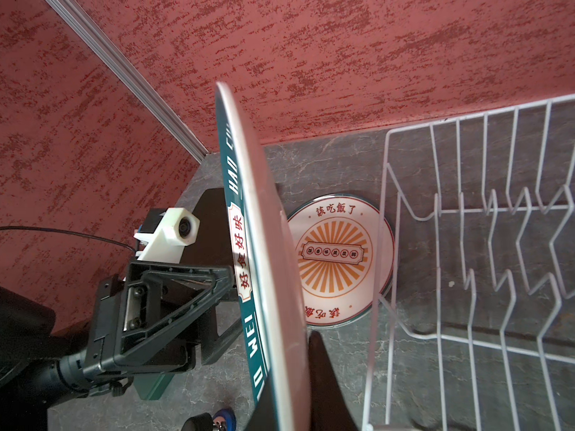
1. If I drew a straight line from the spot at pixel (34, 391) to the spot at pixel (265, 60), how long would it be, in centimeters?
approx 51.8 centimeters
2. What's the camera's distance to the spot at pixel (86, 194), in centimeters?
The camera is 57.3 centimeters from the spot at pixel (86, 194).
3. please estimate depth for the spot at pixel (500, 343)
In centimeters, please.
Close to 23.7 centimeters.
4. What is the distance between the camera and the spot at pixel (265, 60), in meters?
About 0.472 meters from the camera.
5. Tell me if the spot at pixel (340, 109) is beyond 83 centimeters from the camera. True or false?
false
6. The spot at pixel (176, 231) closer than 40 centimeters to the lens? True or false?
true
